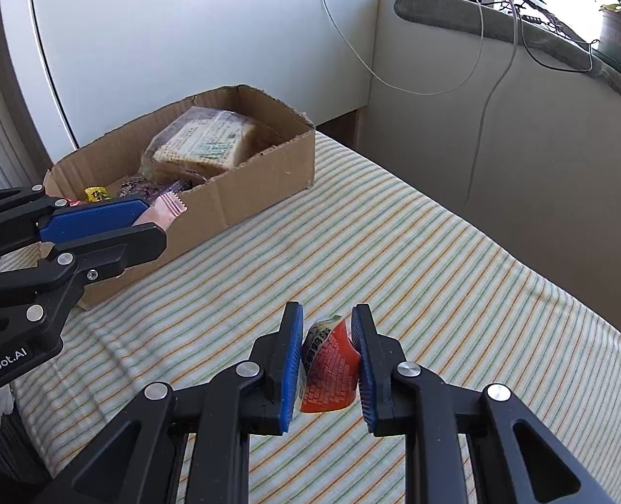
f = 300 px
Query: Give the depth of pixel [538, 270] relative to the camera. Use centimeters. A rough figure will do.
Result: 51cm
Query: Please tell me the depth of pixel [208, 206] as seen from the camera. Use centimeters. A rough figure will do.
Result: 22cm
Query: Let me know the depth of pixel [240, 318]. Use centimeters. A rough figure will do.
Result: 20cm
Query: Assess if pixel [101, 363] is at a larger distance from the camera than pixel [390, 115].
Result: no
